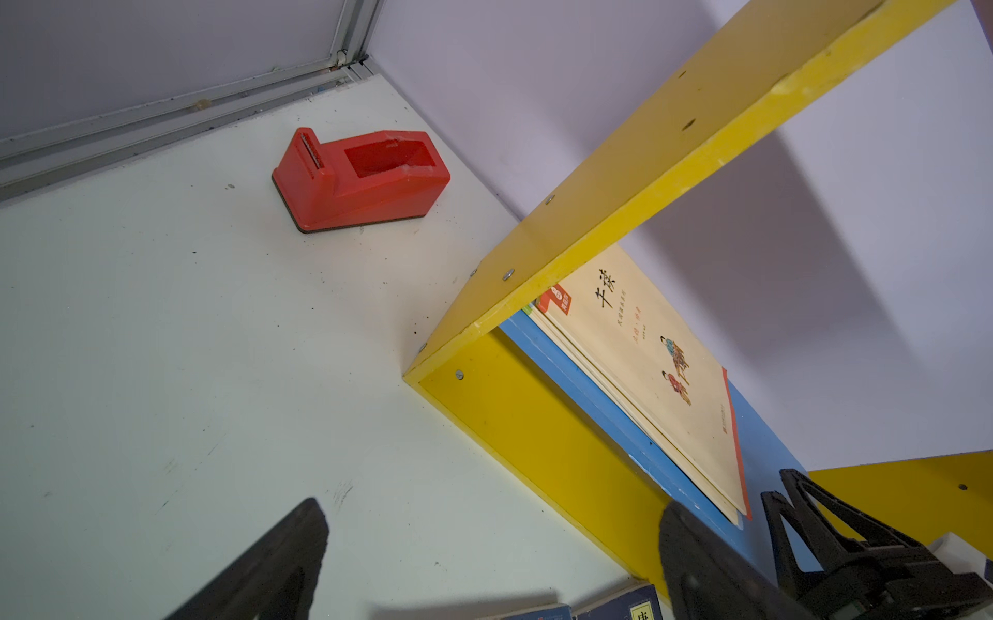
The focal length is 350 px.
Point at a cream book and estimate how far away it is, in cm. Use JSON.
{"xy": [608, 317], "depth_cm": 29.0}
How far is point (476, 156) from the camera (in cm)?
54.1
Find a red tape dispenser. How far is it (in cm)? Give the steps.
Pixel: (374, 177)
Edges: (275, 184), (441, 161)
Size in the image = sqrt((441 - 275)^2 + (184 - 161)^2) = 168 px
Actual size ≈ 15.6 cm
Distance from the camera = focal length * actual size / size in the image = 350 * 15.6 / 168 = 32.5 cm
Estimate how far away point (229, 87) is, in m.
0.362
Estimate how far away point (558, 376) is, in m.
0.242
